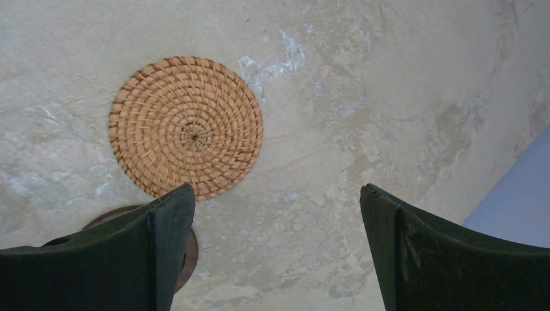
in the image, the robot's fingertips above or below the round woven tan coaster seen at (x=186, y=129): Below.
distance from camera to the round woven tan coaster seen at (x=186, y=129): 20 centimetres.
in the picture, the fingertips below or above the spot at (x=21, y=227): Above.
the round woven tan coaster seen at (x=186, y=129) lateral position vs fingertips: Left: 7 centimetres.
